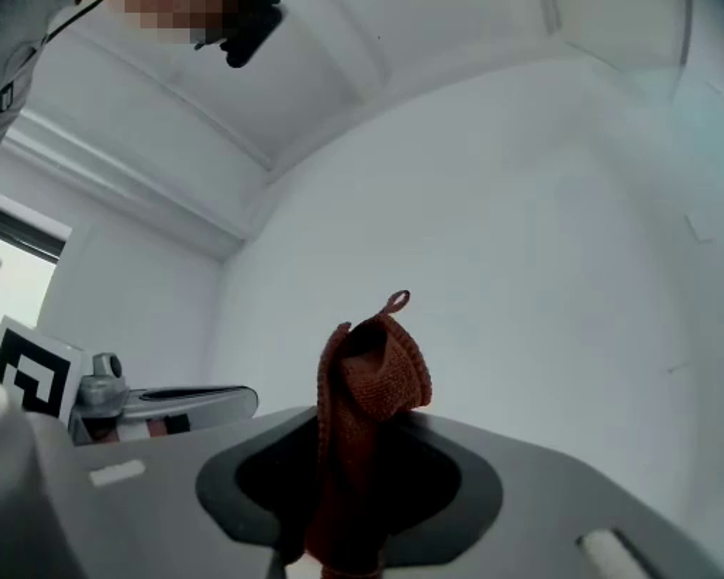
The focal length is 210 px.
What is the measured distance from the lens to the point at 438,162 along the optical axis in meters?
0.65

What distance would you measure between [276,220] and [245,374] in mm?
825

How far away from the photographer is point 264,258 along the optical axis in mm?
1064

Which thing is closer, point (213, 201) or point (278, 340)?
point (278, 340)

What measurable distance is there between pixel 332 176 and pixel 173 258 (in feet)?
3.78

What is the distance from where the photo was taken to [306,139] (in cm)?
147.2

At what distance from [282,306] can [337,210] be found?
0.45 metres

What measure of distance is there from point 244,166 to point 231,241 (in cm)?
81.0

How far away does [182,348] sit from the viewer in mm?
1069

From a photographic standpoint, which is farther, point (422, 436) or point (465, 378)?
point (465, 378)

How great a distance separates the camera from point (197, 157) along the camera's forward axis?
120.7cm

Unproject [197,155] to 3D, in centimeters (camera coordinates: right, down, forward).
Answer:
(-118.6, -101.8, 120.7)

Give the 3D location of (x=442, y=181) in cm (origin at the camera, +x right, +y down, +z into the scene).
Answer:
(24.9, -33.5, 61.3)

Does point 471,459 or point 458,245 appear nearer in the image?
point 471,459

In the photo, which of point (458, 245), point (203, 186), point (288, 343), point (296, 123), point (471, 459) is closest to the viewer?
point (471, 459)

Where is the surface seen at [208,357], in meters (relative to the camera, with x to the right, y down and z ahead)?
(-0.962, 0.414, 1.124)

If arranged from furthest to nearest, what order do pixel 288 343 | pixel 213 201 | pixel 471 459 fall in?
pixel 213 201
pixel 288 343
pixel 471 459

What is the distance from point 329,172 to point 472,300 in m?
0.91

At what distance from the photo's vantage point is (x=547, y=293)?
0.38m

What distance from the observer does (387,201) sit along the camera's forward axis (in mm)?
711

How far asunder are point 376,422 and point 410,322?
46.2 cm

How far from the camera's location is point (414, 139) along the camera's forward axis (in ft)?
2.46

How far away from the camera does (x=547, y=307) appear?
369 millimetres
